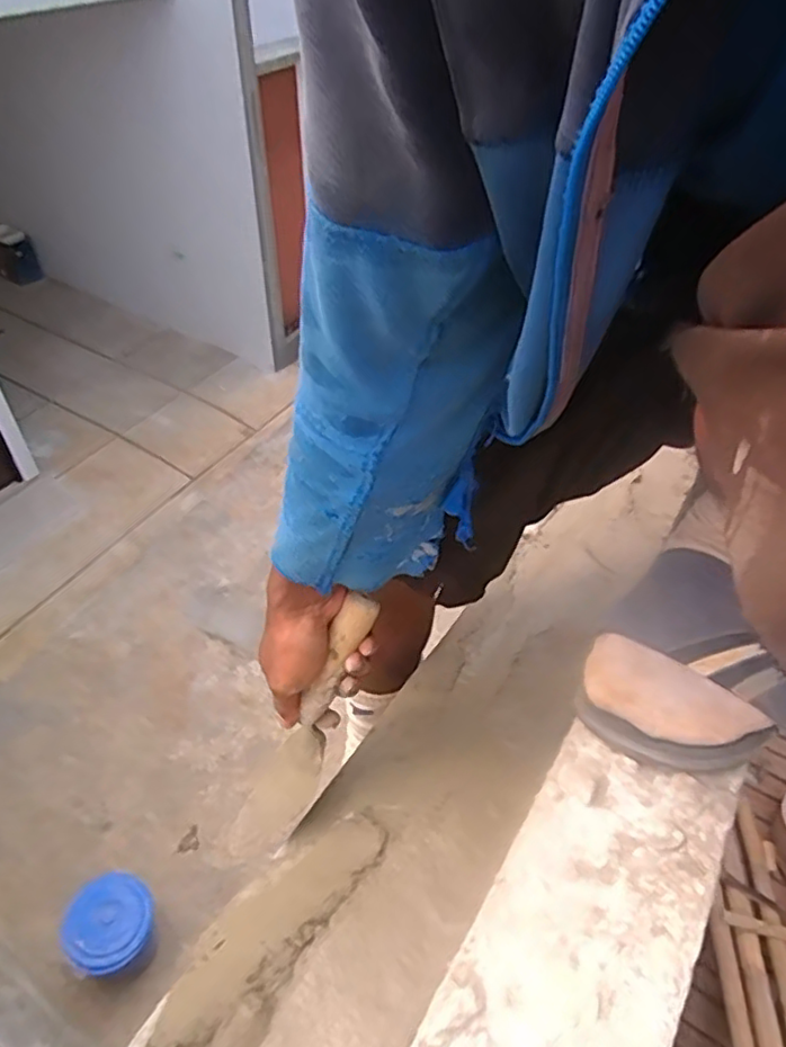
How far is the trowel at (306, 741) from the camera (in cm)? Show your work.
Endpoints: (366, 598), (249, 858)
Real size ≈ 26.2 cm
Size in pixels = √((366 - 249)² + (858 - 598)²) = 285 px
Focal length ≈ 680 px
Distance from the camera = focal length × real size / size in pixels = 680 × 26.2 / 285 = 62.5 cm
